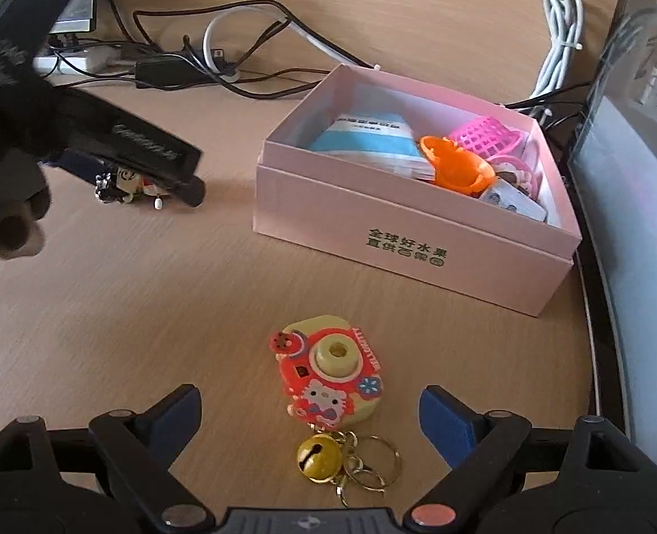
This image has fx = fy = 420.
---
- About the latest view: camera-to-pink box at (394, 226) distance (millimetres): 252
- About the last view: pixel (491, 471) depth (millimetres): 66
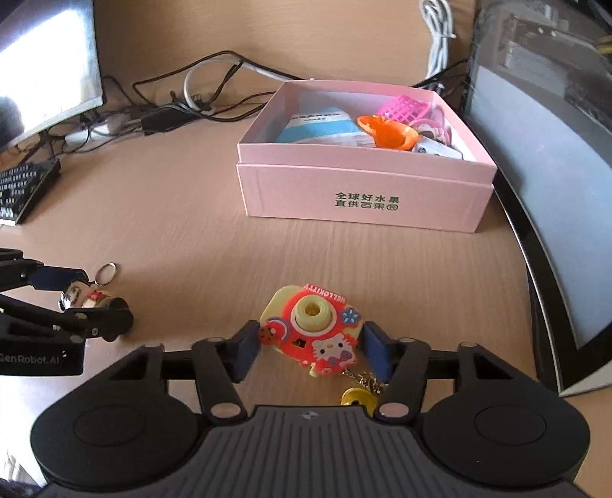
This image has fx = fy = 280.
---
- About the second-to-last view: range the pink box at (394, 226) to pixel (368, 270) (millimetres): 38
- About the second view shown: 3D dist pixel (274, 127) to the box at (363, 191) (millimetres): 135
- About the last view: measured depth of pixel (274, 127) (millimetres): 279
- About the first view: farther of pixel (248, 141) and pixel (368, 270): pixel (248, 141)
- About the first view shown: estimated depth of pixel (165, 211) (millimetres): 294
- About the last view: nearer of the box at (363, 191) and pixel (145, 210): box at (363, 191)
